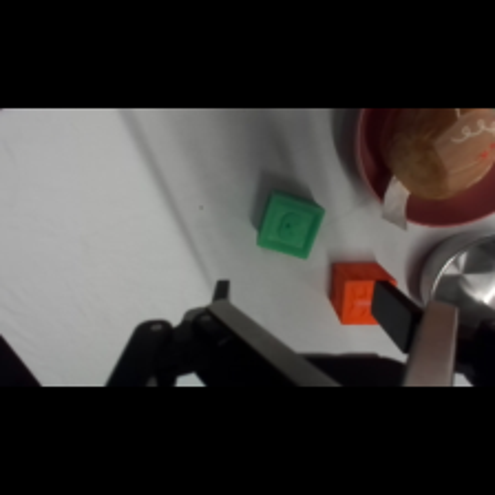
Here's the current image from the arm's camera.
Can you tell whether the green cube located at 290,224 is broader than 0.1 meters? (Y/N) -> N.
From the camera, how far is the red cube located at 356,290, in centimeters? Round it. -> In camera coordinates, the red cube located at 356,290 has a depth of 29 centimeters.
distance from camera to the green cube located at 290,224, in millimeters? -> The green cube located at 290,224 is at a depth of 276 millimeters.
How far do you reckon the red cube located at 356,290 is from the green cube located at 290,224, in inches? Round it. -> The distance separating the red cube located at 356,290 and the green cube located at 290,224 is roughly 4 inches.
